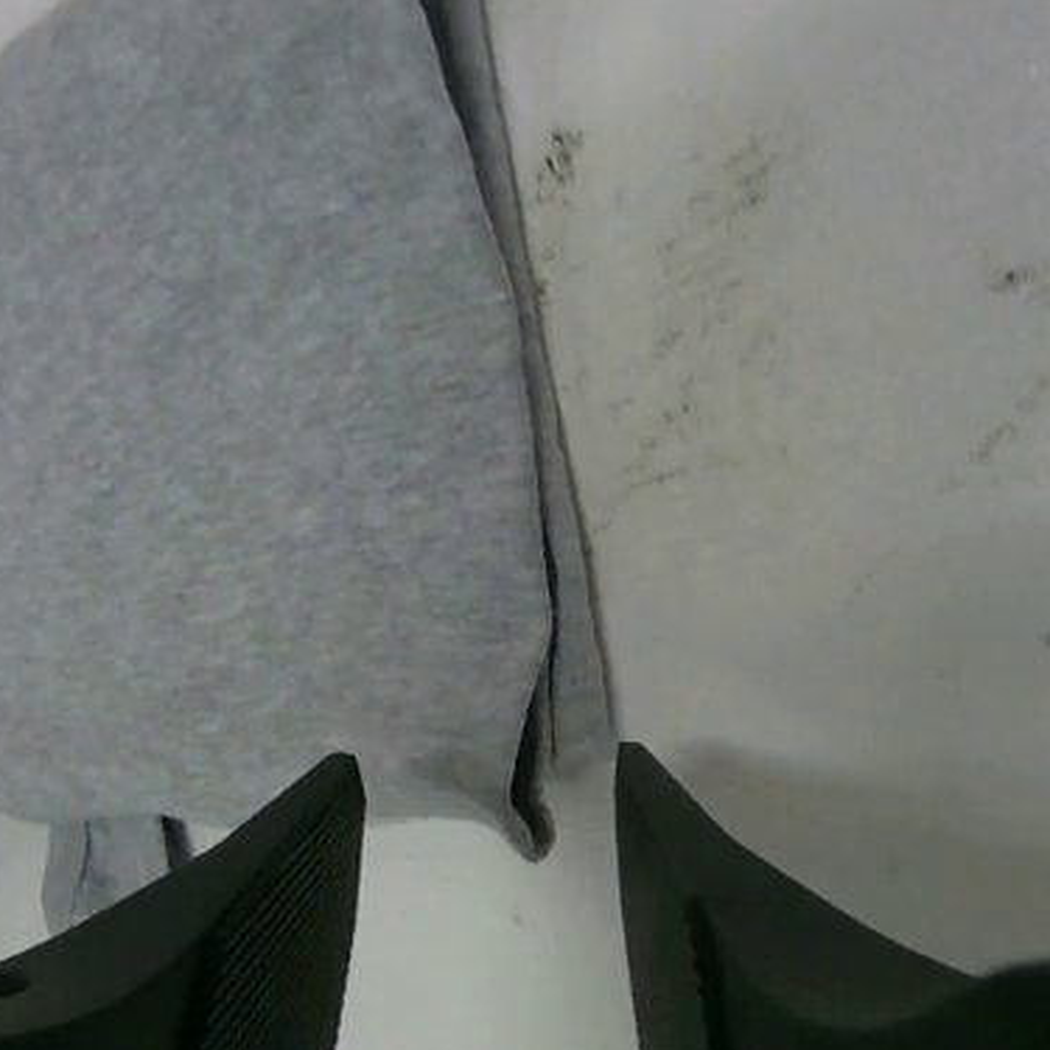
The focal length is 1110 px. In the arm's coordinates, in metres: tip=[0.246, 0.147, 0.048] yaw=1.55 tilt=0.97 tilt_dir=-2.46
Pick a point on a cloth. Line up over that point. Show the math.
Cloth: pixel (116, 477)
Where the gripper would land: (626, 723)
Offset right in the picture ≈ -0.137 m
Offset up in the picture ≈ 0.035 m
Picture right, in the arm's axes = (cos(yaw), sin(yaw)) = (cos(1.55), sin(1.55)) = (0.021, 1.000)
Picture up, in the arm's axes = (-sin(yaw), cos(yaw)) = (-1.000, 0.021)
Move = offset right · picture right + offset up · picture up = -0.137 · (0.021, 1.000) + 0.035 · (-1.000, 0.021) = (-0.038, -0.136) m
Goal = tip + move = (0.246, 0.147) + (-0.038, -0.136) = (0.208, 0.011) m
Distance to move = √((-0.038)² + (-0.136)²) = 0.141 m
Lined up already (within 0.02 m)? 0.141 ≥ 0.02, so no
